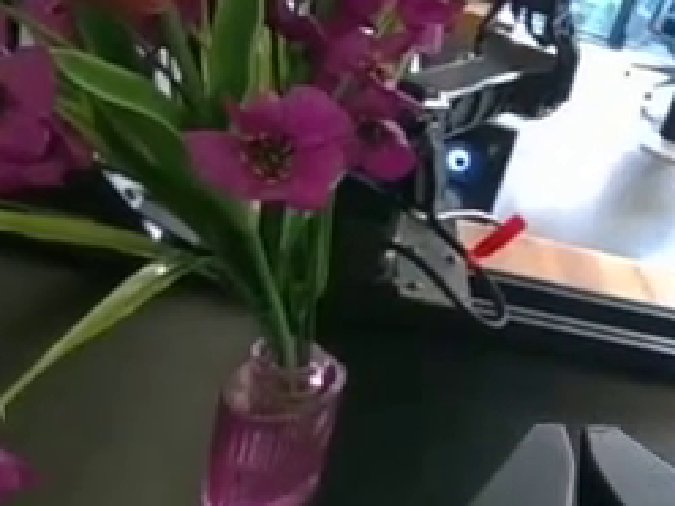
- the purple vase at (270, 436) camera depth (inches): 16
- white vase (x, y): Not visible.
